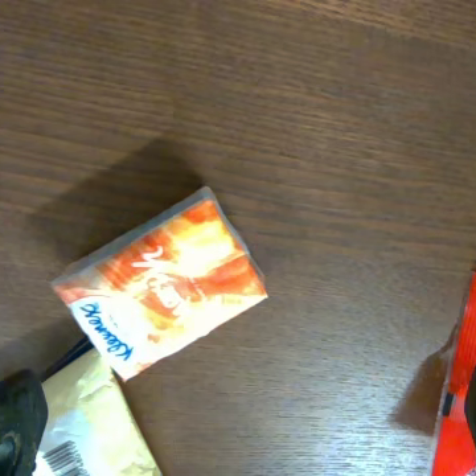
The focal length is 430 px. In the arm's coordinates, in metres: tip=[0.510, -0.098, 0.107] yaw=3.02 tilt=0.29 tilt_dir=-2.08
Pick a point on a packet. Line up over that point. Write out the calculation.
Packet: at (171, 279)
Spot straight below the gripper: (233, 283)
Gap right in the image ≈ -0.025 m
Gap up in the image ≈ 0.002 m
Image right, in the arm's axes = (cos(yaw), sin(yaw)) = (cos(3.02), sin(3.02)) = (-0.993, 0.121)
Image up, in the arm's axes = (-sin(yaw), cos(yaw)) = (-0.121, -0.993)
Move = gap right × image right + gap up × image up = -0.025 × (-0.993, 0.121) + 0.002 × (-0.121, -0.993) = (0.025, -0.005) m
Target = tip + move = (0.510, -0.098) + (0.025, -0.005) = (0.535, -0.103) m
Distance to move = √(0.025² + (-0.005)²) = 0.025 m
Lined up already (within 0.02 m)? 0.025 ≥ 0.02, so no
